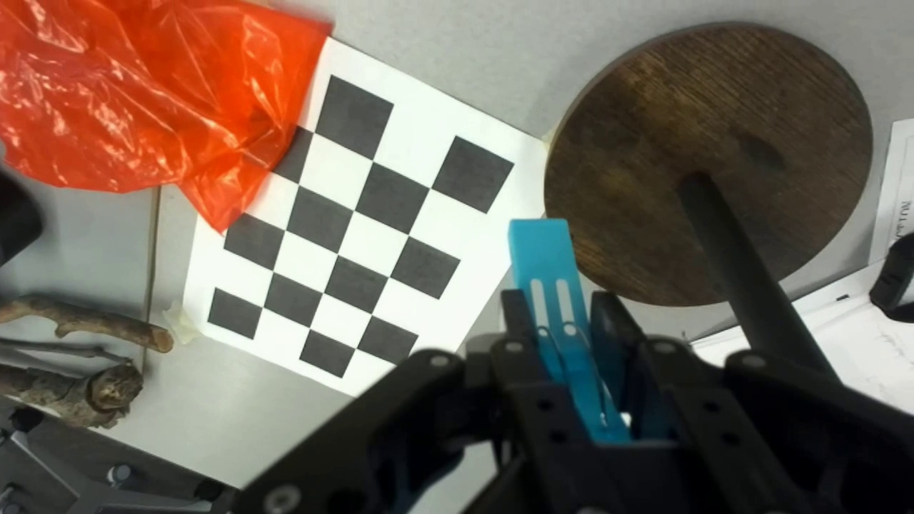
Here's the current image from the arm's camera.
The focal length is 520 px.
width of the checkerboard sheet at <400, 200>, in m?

My estimate is 0.174 meters.

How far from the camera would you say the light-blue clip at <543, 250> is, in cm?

Its depth is about 18.9 centimeters.

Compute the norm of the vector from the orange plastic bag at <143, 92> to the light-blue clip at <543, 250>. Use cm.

approx 26.4 centimeters

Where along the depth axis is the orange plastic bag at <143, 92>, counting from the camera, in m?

Roughly 0.308 meters.

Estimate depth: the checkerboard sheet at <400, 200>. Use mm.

I'd say 345 millimeters.

